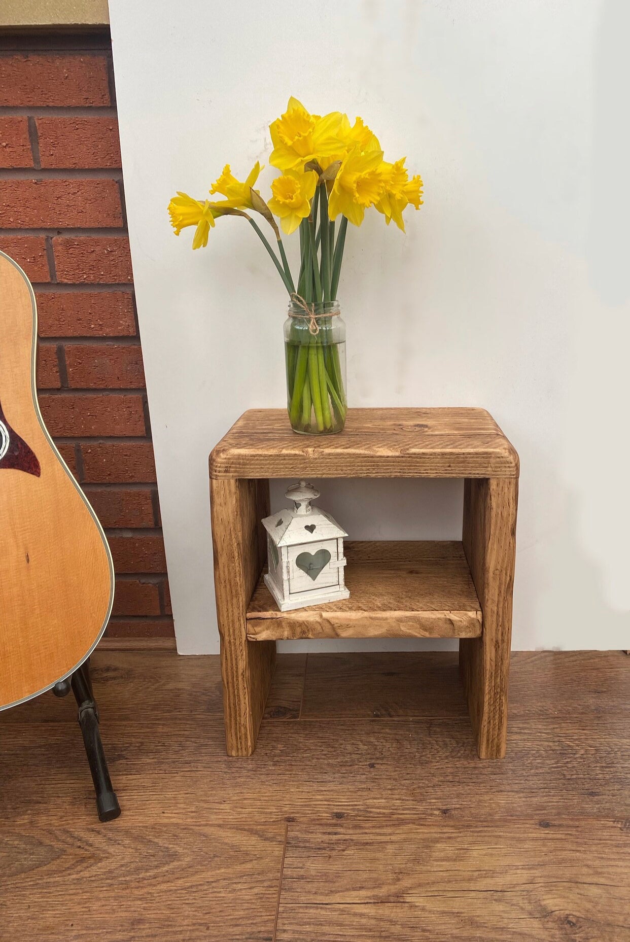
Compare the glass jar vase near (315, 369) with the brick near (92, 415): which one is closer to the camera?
It looks like the glass jar vase is nearer.
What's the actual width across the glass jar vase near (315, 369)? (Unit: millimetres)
It's about 70 millimetres across.
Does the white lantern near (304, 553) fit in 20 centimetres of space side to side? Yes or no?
yes
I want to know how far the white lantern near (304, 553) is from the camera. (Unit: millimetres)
The white lantern near (304, 553) sits about 1159 millimetres away.
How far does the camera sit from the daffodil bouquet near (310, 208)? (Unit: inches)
Roughly 41.5 inches.
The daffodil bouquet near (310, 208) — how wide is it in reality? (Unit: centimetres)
My estimate is 26.6 centimetres.
